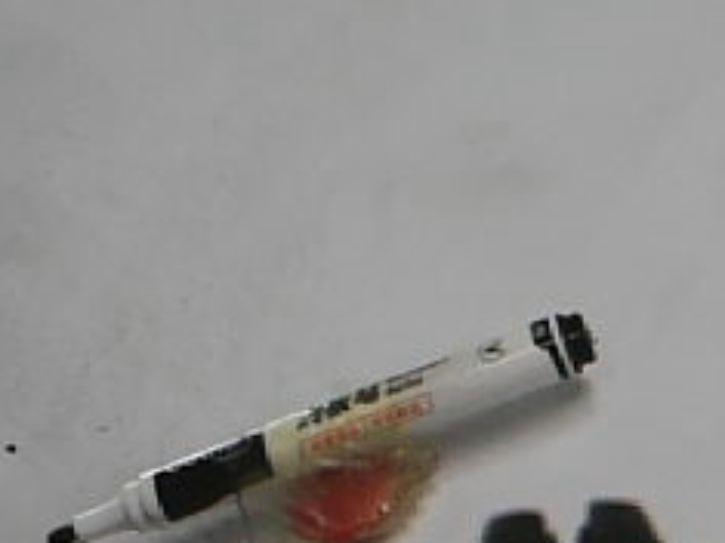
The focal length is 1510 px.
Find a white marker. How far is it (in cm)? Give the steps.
Pixel: (439, 396)
Edges: (49, 542), (592, 337)
Span in pixels = √((592 - 49)² + (542 - 337)²) = 580 px
True span ≈ 14.7 cm
Distance from the camera = focal length · true span / span in pixels = 1510 · 14.7 / 580 = 38.3 cm
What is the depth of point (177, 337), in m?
0.425
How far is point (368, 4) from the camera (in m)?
0.491
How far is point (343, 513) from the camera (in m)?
0.360
